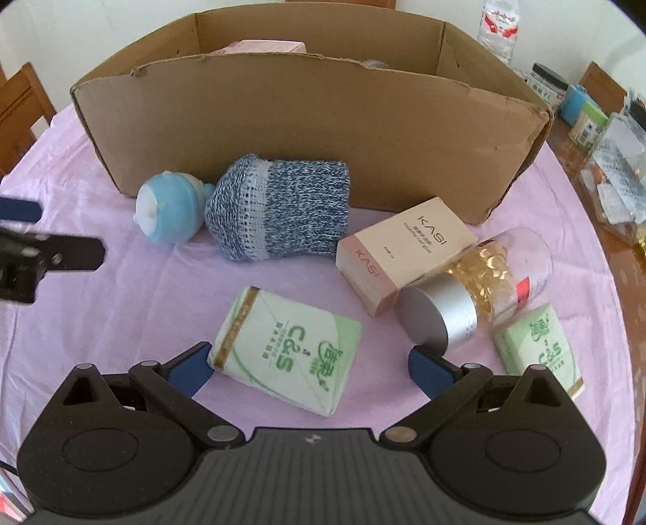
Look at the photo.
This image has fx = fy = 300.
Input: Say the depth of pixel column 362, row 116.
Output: Approximately 13.3 cm.
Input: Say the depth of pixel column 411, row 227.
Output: Approximately 16.5 cm.
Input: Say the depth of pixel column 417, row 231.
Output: Approximately 16.3 cm.
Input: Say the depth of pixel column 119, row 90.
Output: Approximately 11.9 cm.
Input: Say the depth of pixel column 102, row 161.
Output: Approximately 17.1 cm.
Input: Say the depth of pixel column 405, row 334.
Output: Approximately 15.6 cm.
